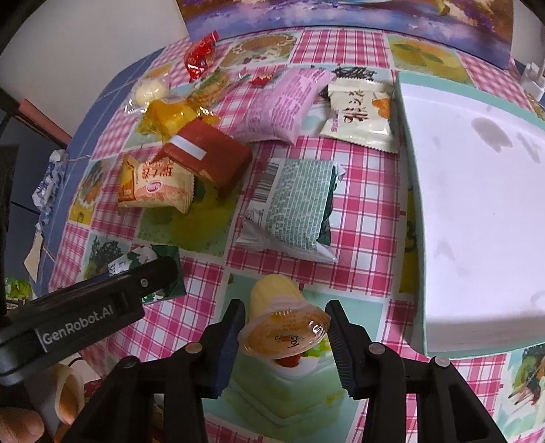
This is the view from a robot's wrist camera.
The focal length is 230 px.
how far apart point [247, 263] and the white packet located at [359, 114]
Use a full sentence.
The Euclidean distance from point [247, 263] to the white packet located at [359, 114] measures 14.7 cm.
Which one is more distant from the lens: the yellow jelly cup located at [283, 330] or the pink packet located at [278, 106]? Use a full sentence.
Comparing the pink packet located at [278, 106] and the yellow jelly cup located at [283, 330], the more distant object is the pink packet.
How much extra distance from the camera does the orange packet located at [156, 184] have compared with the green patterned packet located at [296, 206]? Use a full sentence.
In this image, the orange packet located at [156, 184] is behind the green patterned packet located at [296, 206] by roughly 4.2 cm.
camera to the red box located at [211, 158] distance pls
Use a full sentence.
The red box located at [211, 158] sits 16.9 cm from the camera.
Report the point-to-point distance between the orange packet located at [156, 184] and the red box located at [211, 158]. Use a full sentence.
In the real scene, the orange packet located at [156, 184] and the red box located at [211, 158] are separated by 5.6 cm, point to point.
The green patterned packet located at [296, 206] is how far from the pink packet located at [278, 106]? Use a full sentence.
The real-world distance between the pink packet located at [278, 106] and the green patterned packet located at [296, 206] is approximately 8.8 cm.
